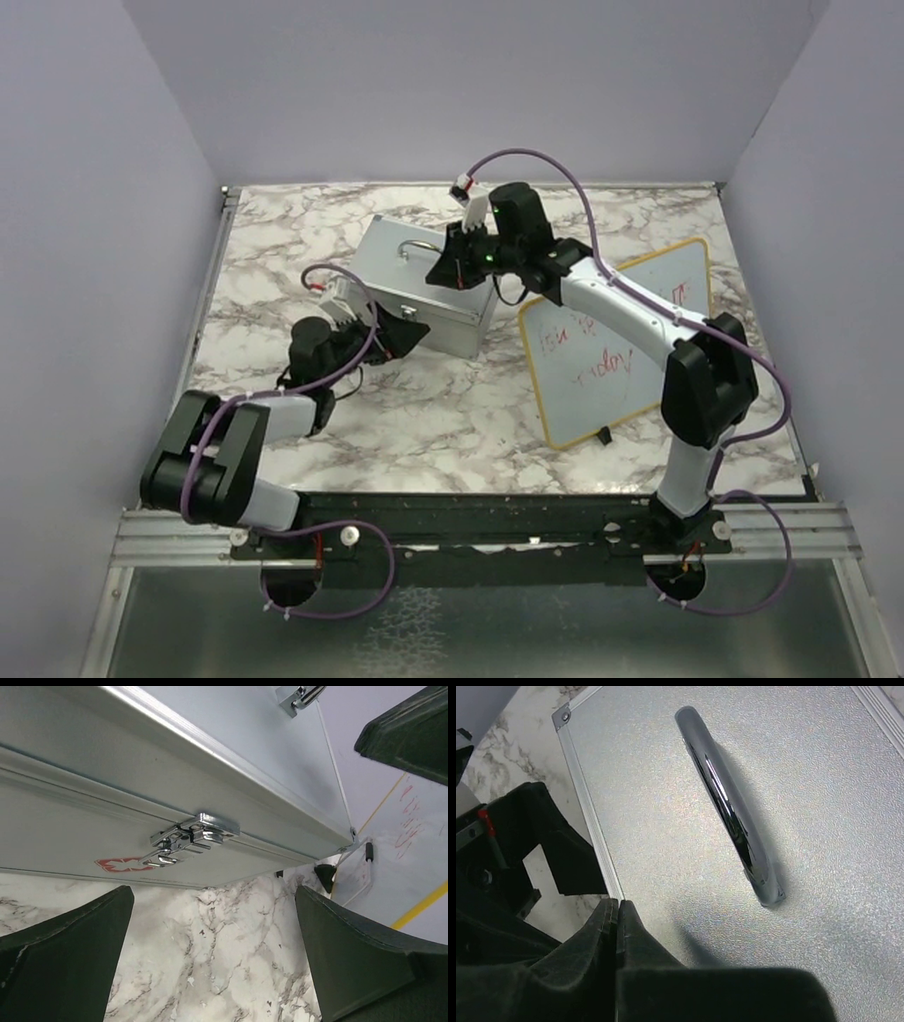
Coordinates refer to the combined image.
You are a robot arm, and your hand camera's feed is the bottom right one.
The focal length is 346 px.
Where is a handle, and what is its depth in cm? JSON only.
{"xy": [726, 808], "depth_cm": 12.3}
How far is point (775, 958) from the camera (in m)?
0.149
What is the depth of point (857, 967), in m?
0.133
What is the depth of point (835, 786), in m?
0.147
